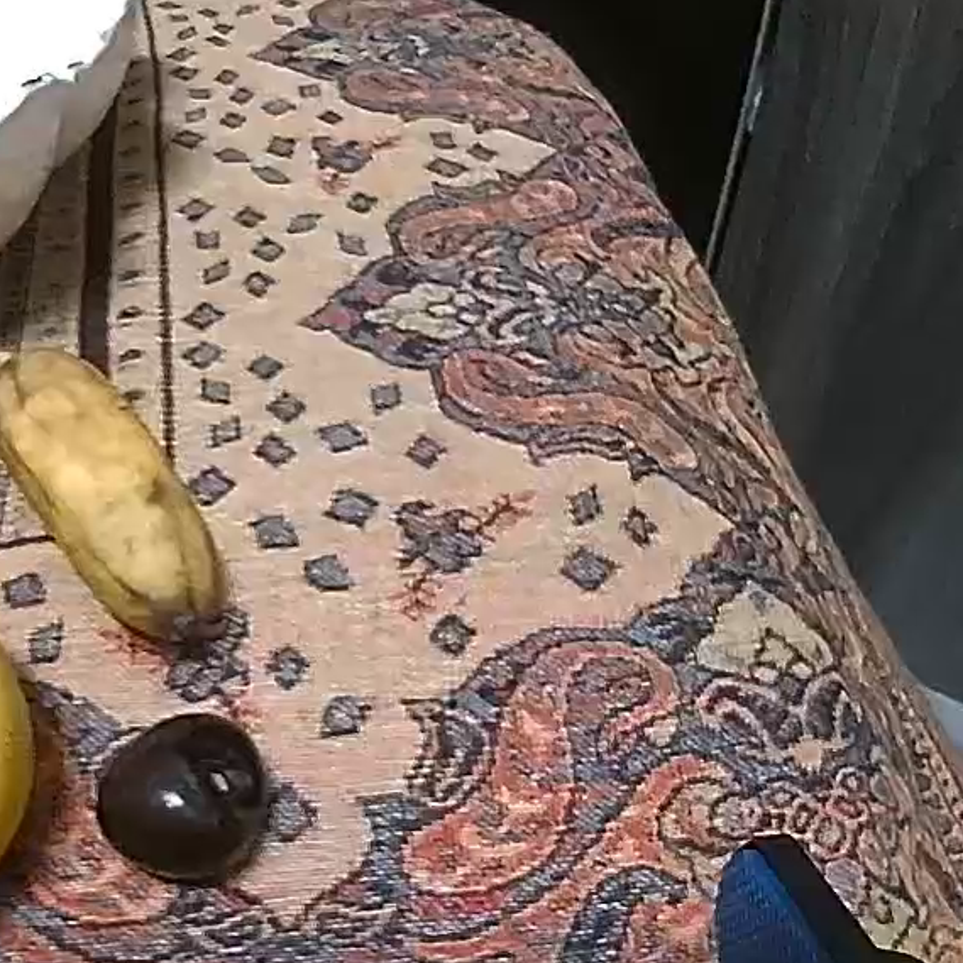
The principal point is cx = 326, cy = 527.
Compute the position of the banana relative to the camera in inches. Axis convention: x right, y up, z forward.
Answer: (-1.9, 0.6, 7.9)
